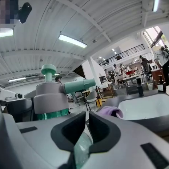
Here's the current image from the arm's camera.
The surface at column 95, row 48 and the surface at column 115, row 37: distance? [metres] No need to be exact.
roughly 1.25 metres
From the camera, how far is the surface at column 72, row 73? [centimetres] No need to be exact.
Estimated at 530 centimetres.
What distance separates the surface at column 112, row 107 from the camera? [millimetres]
That's 365 millimetres.
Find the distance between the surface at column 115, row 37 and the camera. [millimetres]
Looks like 1975 millimetres.
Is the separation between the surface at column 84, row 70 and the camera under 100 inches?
no
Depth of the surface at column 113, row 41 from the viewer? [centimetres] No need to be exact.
212 centimetres, roughly.
